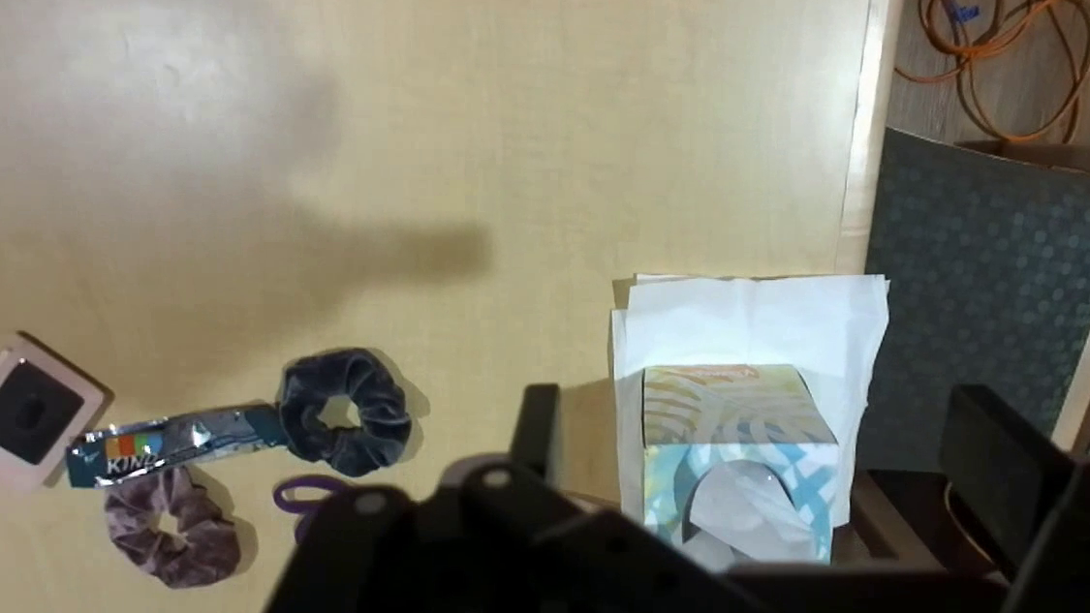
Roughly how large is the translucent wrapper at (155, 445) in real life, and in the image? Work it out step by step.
Physical size ≈ 16.2 cm
Edges: (67, 466), (277, 417)
Apparent size = √((277 − 67)² + (466 − 417)²) = 216 px
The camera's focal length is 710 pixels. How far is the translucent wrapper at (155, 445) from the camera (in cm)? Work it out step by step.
Distance from the camera = focal length × physical size / apparent size = 710 × 16.2 / 216 = 53.2 cm
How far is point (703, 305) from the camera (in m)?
0.508
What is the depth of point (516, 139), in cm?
48.0
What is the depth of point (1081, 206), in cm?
79.6
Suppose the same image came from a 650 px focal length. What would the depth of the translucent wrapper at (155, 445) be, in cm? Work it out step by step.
Distance from the camera = focal length × physical size / apparent size = 650 × 16.2 / 216 = 48.8 cm
